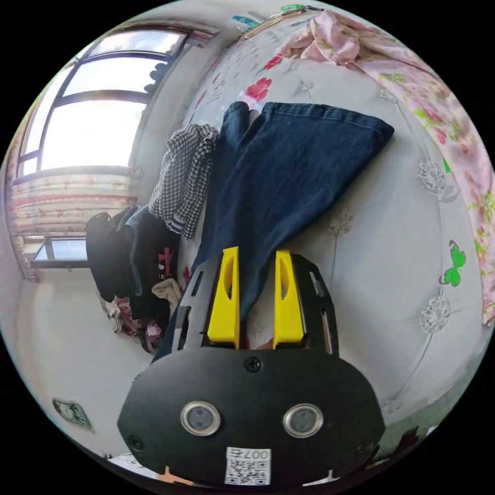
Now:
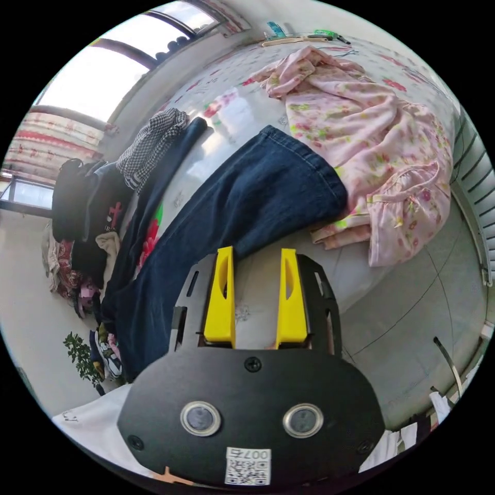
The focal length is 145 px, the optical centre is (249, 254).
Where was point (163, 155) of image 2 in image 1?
[203, 184]
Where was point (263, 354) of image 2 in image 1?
on the gripper
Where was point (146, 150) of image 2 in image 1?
[179, 183]
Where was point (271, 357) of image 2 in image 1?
on the gripper
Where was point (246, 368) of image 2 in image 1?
on the gripper
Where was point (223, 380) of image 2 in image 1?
on the gripper
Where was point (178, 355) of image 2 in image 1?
on the gripper
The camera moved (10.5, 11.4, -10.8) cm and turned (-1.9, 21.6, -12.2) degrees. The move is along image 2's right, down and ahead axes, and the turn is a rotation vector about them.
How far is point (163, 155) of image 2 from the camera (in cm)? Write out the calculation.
Same point in image 1: (203, 184)
Lens distortion: too large to triangulate
Depth ≈ 39.3 cm
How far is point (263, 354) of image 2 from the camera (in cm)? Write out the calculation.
Same point in image 1: it moves with the camera, so can't triangulate
Depth ≈ 4.8 cm
